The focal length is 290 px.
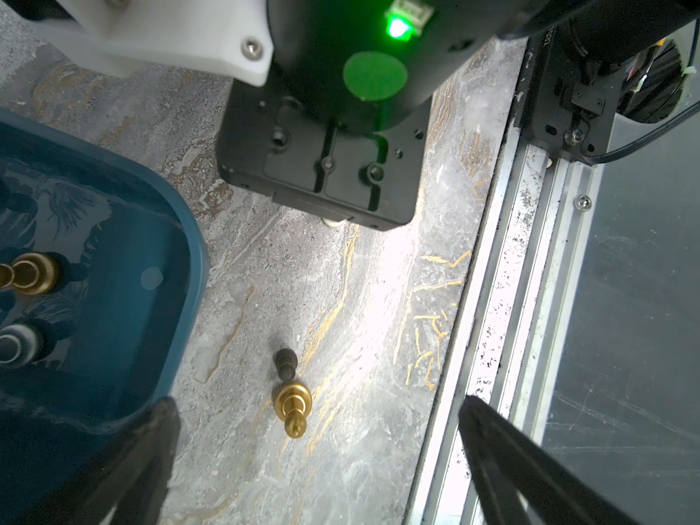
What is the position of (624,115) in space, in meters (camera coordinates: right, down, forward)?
(0.230, -0.117, 0.267)

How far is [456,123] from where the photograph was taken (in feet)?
0.769

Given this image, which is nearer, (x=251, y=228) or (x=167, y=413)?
(x=167, y=413)

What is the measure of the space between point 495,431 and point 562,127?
24.6cm

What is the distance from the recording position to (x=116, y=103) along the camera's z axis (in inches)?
6.94

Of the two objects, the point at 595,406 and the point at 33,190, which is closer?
the point at 33,190

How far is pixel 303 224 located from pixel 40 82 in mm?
191

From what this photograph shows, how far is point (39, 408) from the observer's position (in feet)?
0.543

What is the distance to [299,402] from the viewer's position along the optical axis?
0.628 ft

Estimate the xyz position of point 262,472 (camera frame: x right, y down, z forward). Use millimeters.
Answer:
(-60, 133, 200)

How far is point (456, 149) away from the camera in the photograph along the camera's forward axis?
0.769ft

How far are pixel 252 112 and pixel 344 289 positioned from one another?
144mm

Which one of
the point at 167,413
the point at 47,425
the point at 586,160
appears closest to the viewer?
the point at 167,413

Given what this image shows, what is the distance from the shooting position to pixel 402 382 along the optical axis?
0.224 meters

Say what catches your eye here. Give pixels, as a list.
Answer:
- box (180,254)

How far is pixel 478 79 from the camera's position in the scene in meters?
0.239

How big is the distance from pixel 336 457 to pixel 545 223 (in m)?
0.231

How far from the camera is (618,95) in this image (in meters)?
0.249
